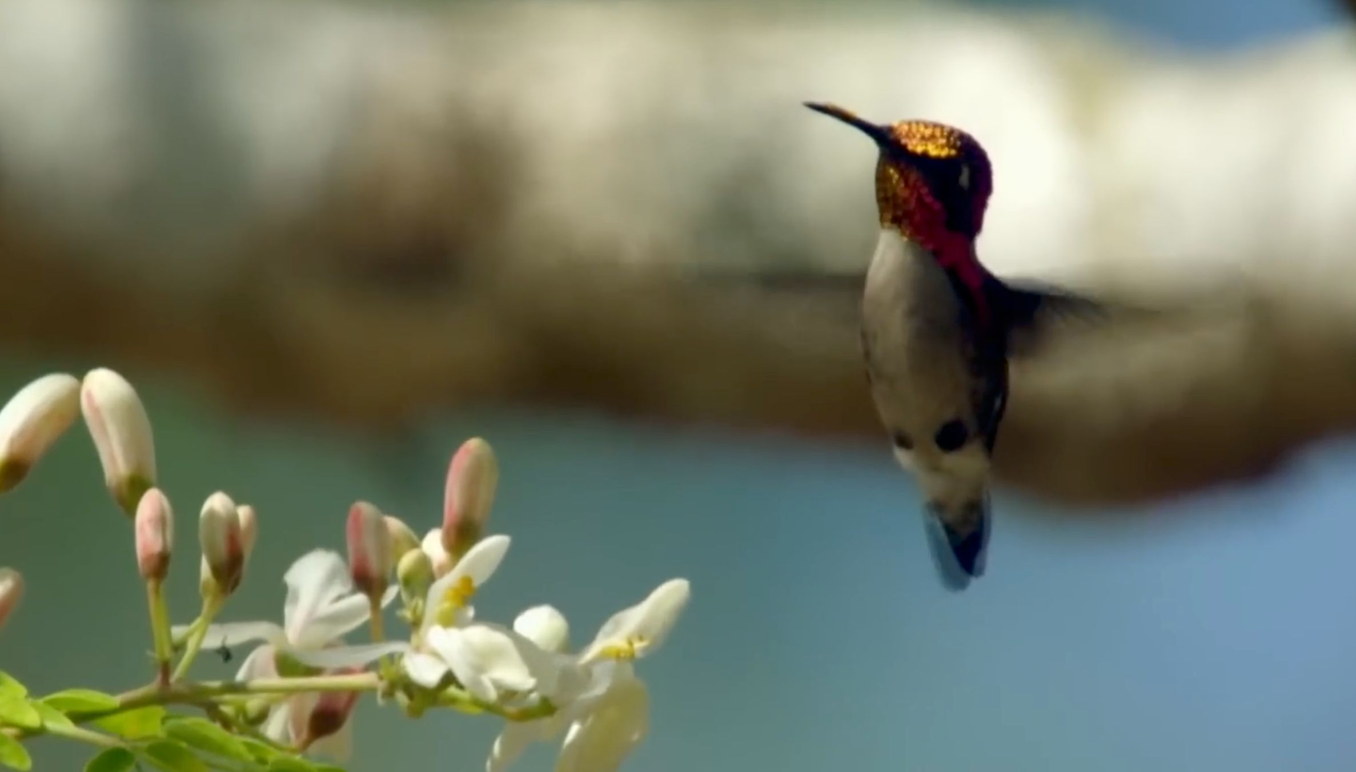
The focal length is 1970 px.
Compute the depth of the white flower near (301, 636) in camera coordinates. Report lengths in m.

0.19 metres or so.

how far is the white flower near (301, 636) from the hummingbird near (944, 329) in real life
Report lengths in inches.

Approximately 3 inches.

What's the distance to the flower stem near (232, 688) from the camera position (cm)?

Somewhere near 18 centimetres.

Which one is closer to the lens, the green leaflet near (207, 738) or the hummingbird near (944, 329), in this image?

The green leaflet is closer.

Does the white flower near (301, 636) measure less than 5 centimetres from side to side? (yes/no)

Yes

